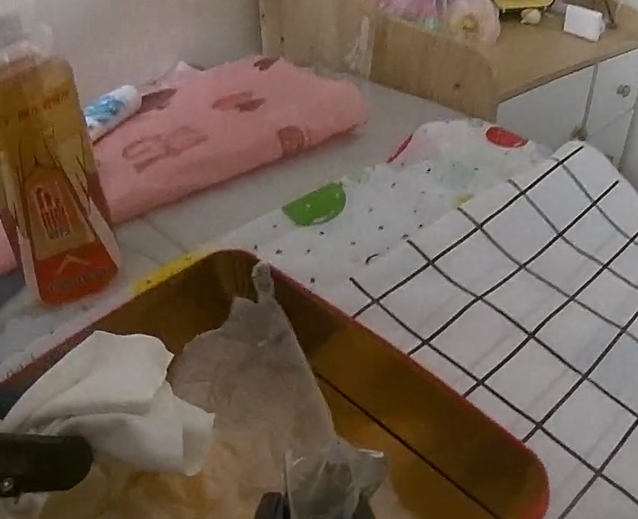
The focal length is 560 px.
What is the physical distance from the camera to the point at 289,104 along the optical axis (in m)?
0.503

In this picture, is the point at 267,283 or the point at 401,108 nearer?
the point at 267,283

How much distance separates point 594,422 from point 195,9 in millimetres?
635

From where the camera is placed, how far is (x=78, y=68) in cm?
58.5

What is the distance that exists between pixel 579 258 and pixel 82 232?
0.321 metres

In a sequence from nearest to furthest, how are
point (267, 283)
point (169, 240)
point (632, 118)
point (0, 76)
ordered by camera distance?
1. point (267, 283)
2. point (0, 76)
3. point (169, 240)
4. point (632, 118)

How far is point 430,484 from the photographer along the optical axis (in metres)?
0.230

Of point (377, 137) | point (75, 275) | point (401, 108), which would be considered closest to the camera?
point (75, 275)

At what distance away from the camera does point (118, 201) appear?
411 millimetres

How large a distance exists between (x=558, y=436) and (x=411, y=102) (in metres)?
0.398

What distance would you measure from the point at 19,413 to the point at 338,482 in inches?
4.24

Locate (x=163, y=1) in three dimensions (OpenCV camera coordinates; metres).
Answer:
(-0.182, -0.318, 0.622)

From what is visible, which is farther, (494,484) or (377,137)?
(377,137)

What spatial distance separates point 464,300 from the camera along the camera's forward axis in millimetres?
328

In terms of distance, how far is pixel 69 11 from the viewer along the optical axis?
0.546m

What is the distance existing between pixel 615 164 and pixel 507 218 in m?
0.774

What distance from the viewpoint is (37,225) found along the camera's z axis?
12.01 inches

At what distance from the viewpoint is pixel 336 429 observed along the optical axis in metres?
0.257

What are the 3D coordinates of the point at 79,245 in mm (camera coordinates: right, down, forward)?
(-144, -13, 325)

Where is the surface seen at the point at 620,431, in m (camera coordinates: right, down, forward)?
(0.157, 0.082, 0.254)

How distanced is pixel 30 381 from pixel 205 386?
77mm

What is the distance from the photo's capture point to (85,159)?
1.022 ft

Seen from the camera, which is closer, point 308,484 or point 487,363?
point 308,484
